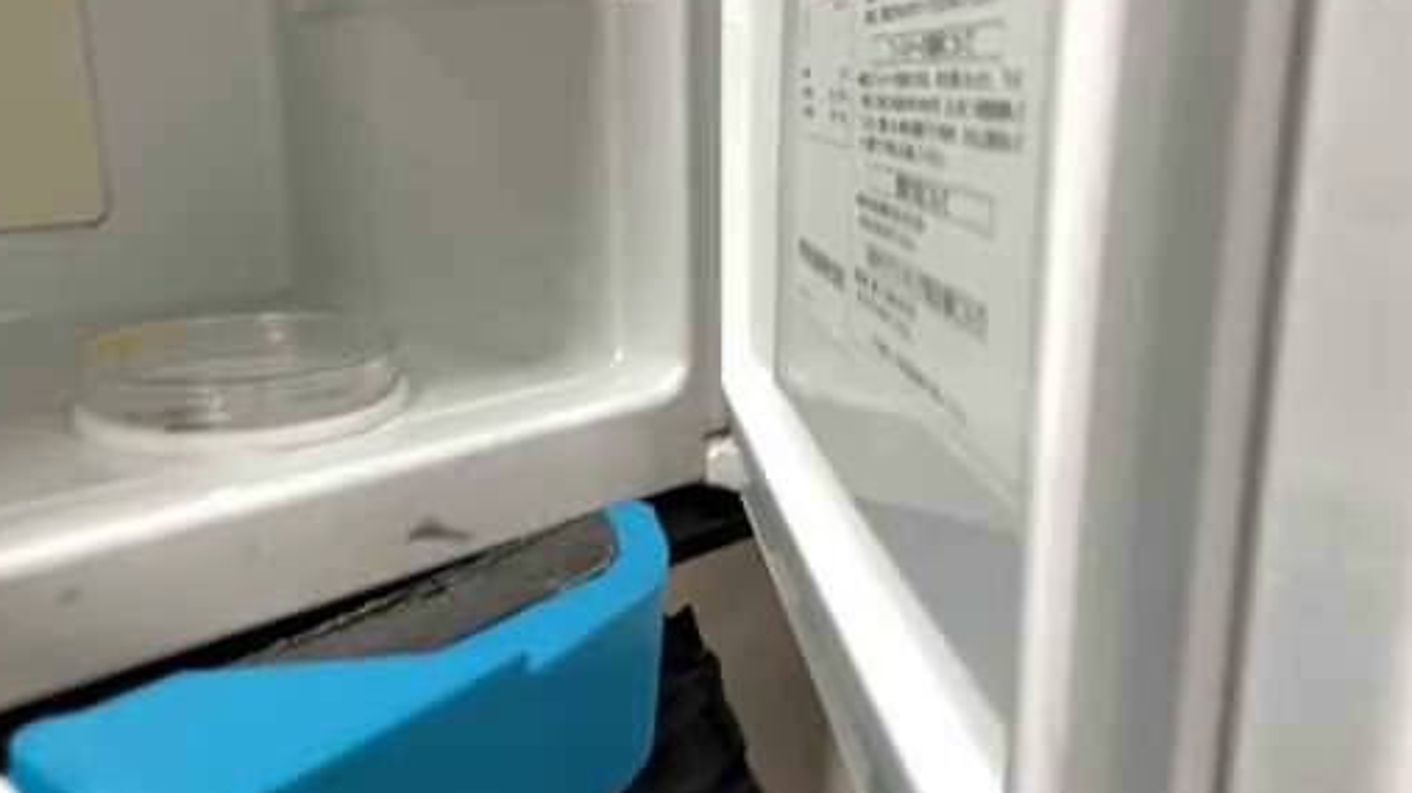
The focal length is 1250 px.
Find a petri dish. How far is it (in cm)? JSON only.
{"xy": [135, 382], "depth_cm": 35.6}
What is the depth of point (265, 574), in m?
0.29
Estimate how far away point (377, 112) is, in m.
0.47
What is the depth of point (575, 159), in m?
0.40
